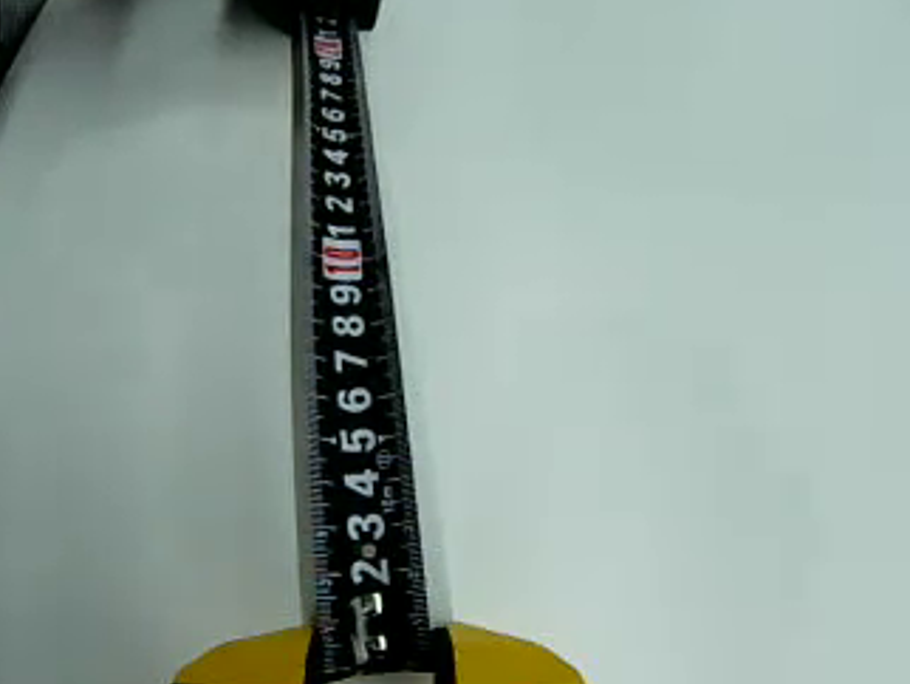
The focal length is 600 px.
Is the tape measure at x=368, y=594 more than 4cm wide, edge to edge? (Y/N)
N

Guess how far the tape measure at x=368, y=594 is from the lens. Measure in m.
0.111

